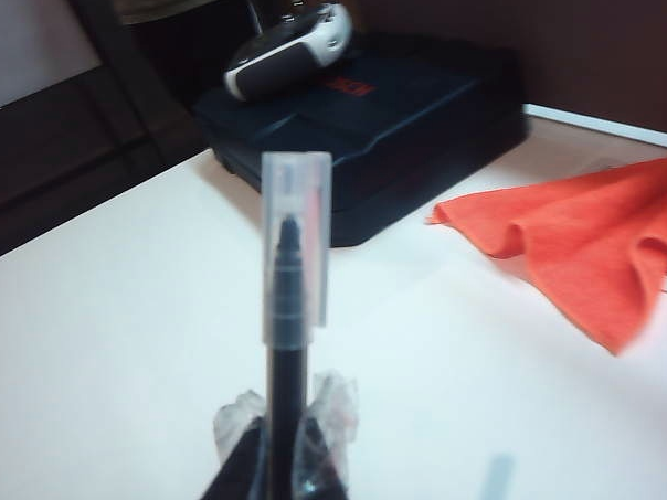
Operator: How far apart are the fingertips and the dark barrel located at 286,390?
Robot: approx. 0.008 m
